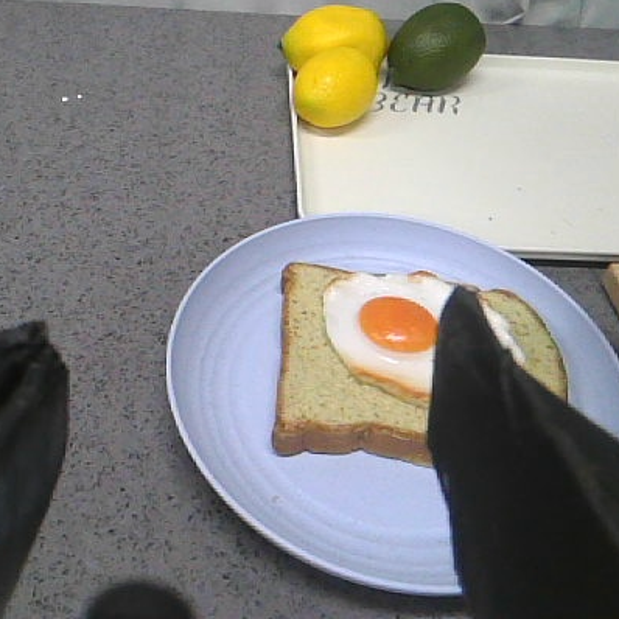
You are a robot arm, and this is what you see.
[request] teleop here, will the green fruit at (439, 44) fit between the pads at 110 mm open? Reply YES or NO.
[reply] YES
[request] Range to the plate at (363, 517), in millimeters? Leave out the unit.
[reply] 342
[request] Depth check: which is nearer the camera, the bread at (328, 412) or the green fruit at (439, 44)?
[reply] bread
